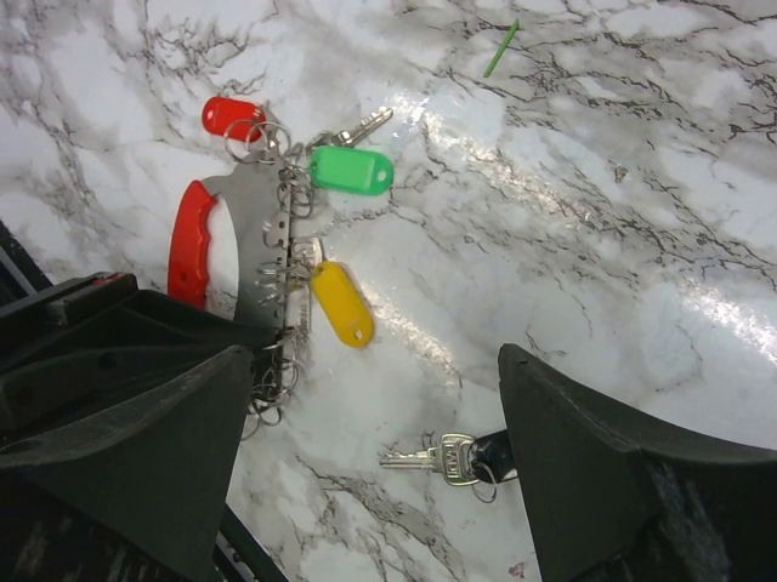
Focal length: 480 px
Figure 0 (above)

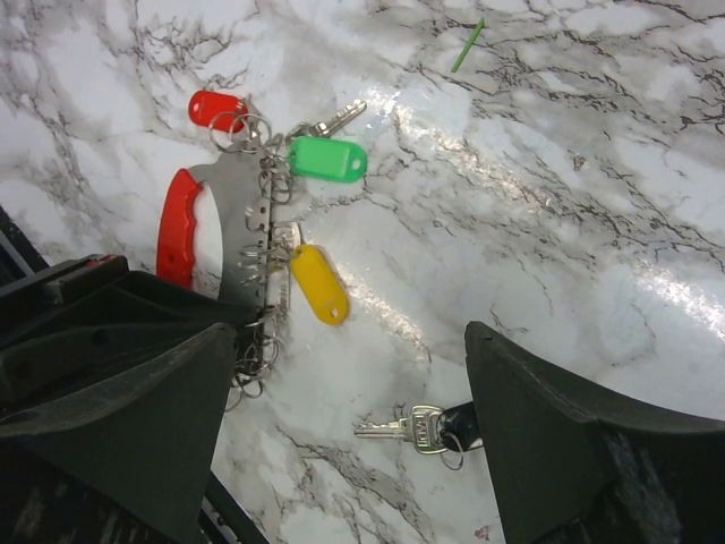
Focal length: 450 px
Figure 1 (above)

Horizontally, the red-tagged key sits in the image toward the left.
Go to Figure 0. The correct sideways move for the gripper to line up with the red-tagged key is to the left.
